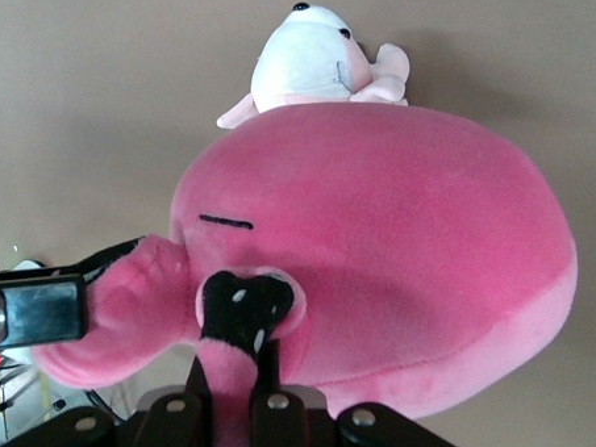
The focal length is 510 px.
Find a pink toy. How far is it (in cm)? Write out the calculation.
Pixel: (408, 241)
Edge pixels: (183, 176), (452, 404)
Span in pixels = √((452 - 183)² + (404 - 176)²) = 353 px
Physical span ≈ 14.4 cm
Distance = focal length · physical span / span in pixels = 510 · 14.4 / 353 = 20.8 cm
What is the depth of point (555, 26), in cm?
44.2
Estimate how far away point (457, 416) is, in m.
0.596
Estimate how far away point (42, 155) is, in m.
0.926
